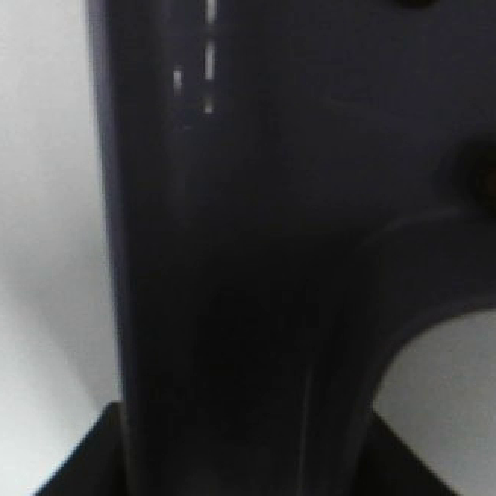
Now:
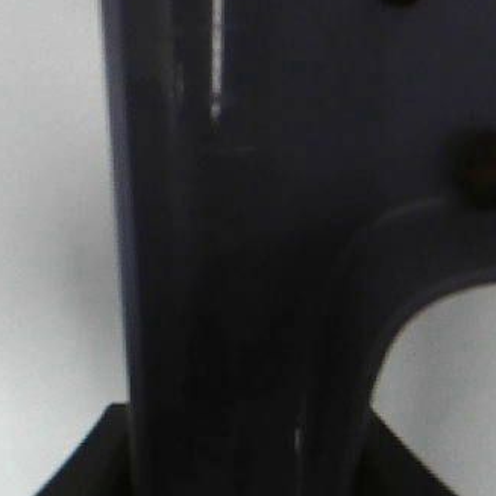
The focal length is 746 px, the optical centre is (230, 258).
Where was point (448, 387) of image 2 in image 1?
out of view
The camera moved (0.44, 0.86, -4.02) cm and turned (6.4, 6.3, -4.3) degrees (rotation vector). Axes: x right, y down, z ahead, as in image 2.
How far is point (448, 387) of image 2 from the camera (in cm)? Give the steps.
In image 1: out of view, so can't triangulate
Depth ≈ 15.5 cm
